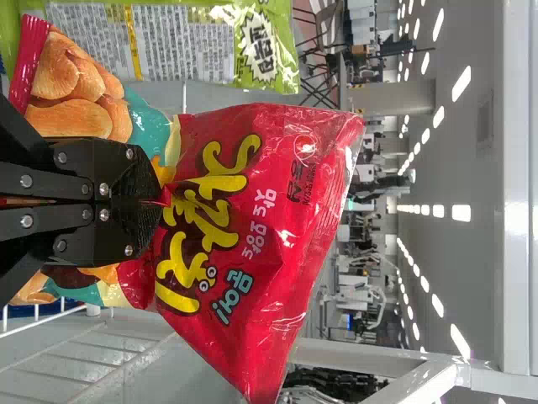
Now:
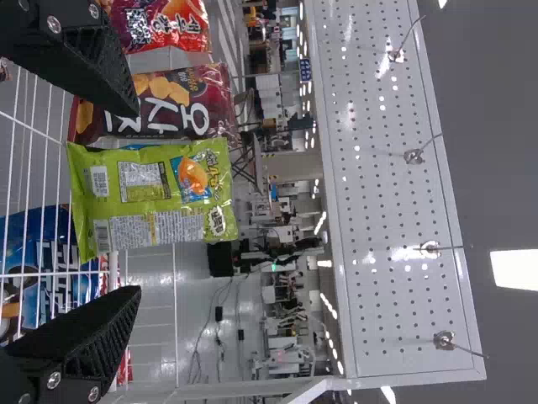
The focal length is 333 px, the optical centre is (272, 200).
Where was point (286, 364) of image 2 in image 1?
[354, 301]
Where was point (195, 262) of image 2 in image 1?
hidden
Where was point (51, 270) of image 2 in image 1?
out of view
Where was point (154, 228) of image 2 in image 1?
[135, 40]
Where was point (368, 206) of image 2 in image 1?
out of view
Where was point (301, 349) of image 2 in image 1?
[371, 289]
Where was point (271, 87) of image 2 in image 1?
[365, 5]
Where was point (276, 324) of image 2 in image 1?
[348, 262]
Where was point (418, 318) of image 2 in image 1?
out of view
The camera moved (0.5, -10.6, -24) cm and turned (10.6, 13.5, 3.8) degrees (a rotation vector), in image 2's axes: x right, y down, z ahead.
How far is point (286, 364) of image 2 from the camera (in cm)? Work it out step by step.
Same point in image 1: (354, 301)
Lens distortion: small
Corrected for the turn = (354, 301) rotated by (-10.6, -13.5, -3.8) degrees = (286, 365)
Parallax in y = 365 − 364 = 1 px, too small to triangulate
Estimated depth ≈ 642.3 cm
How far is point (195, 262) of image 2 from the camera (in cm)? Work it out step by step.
Same point in image 1: hidden, so can't triangulate
Estimated depth ≈ 378.2 cm
